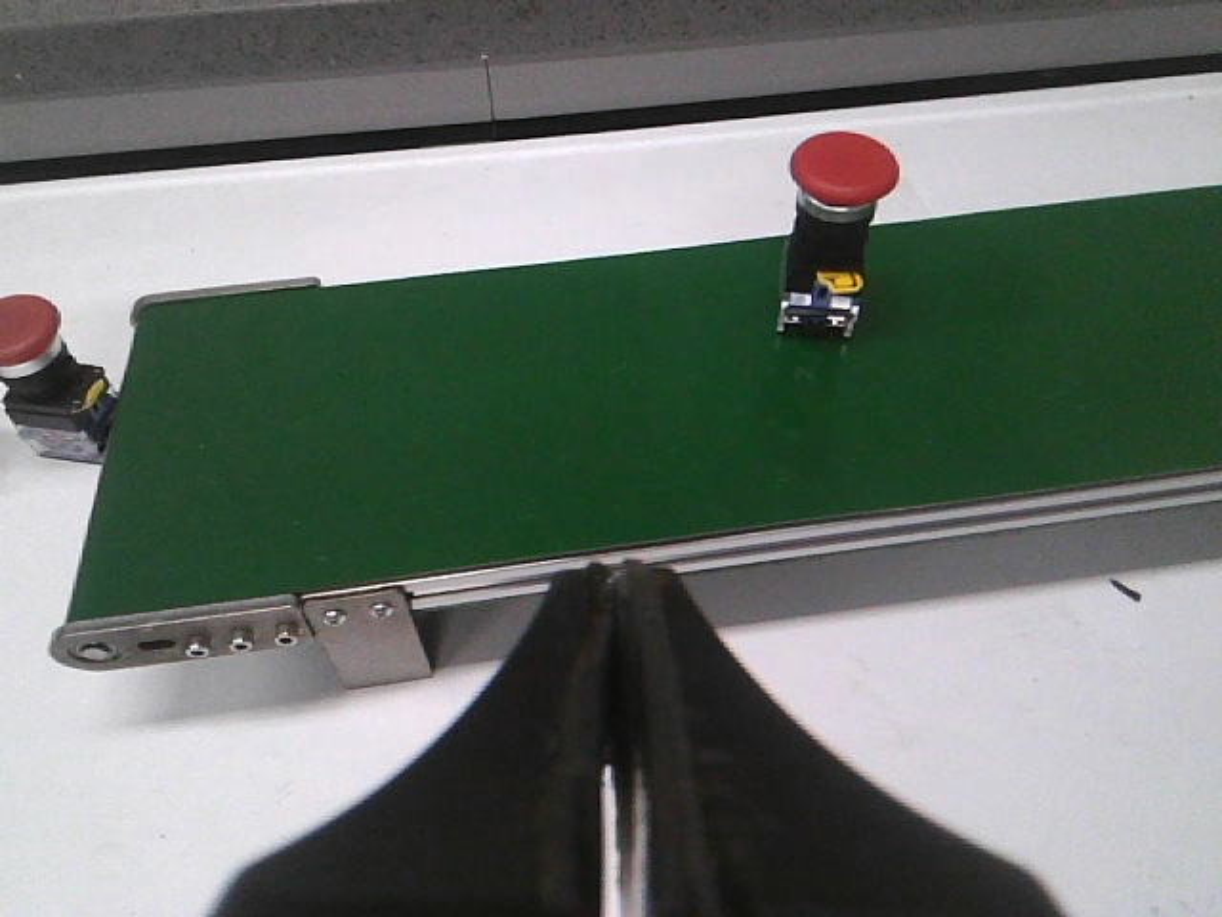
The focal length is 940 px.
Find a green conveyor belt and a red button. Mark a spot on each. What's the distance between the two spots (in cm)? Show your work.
Green conveyor belt: pixel (333, 438), depth ≈ 35.4 cm
Red button: pixel (846, 170), depth ≈ 33.6 cm
Offset across the image ≈ 21.1 cm
Depth offset = 35.4 − 33.6 = 1.8 cm
Straight-line distance = √(offset across the image² + depth offset²) = √(21.1² + 1.8²) = 21.2 cm
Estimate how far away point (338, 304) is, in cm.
40.0
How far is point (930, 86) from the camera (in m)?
0.60
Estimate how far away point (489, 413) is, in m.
0.36
